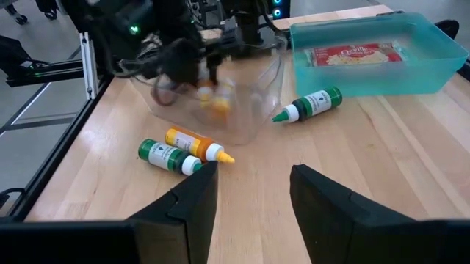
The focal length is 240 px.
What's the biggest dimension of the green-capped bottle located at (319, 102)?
4.7 inches
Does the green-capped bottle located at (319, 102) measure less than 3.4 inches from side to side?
yes
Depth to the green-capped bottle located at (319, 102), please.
15.0 inches
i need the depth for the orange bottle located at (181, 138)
14.1 inches
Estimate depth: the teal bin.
15.1 inches
